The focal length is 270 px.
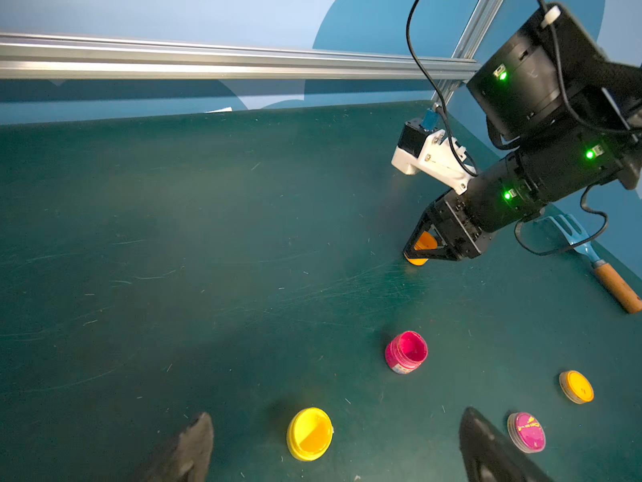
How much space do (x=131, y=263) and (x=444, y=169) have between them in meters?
0.323

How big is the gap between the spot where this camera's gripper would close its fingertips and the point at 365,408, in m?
0.171

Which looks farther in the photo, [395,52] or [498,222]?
[395,52]

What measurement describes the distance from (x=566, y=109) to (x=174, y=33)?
1.469ft

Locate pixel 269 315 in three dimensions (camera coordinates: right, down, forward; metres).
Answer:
(-0.051, 0.070, 0.268)

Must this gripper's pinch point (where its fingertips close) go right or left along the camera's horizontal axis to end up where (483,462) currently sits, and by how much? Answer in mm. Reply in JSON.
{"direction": "right", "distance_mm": 42}

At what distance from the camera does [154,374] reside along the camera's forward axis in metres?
0.218

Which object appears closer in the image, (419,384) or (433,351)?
(419,384)

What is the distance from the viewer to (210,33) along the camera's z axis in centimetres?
40.7

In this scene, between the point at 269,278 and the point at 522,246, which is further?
the point at 522,246

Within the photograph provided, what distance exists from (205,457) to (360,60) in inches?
22.22

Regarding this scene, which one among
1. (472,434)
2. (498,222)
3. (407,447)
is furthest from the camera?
(498,222)

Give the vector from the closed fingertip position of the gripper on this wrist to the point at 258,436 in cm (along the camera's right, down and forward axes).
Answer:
(-5.5, 8.7, 11.6)

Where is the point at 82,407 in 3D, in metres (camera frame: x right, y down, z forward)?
(-0.174, 0.114, 0.197)

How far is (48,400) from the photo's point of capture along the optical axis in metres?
0.196

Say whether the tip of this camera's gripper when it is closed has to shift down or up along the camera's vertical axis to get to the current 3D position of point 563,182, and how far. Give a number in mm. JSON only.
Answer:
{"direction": "up", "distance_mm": 99}

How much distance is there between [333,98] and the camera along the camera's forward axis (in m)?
0.555

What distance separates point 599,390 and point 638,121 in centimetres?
31.2

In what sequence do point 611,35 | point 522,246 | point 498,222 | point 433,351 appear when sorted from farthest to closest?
point 611,35 → point 522,246 → point 433,351 → point 498,222

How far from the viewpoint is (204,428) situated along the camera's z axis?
0.084 m

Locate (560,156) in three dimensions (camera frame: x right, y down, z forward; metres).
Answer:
(0.179, -0.059, 0.197)

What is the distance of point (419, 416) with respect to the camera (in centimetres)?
24.0

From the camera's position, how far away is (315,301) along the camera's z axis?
28.8 cm

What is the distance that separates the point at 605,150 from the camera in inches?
7.06

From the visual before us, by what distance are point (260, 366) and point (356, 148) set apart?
36.8 cm

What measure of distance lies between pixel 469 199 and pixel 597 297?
0.347 m

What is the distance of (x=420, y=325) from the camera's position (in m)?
0.298
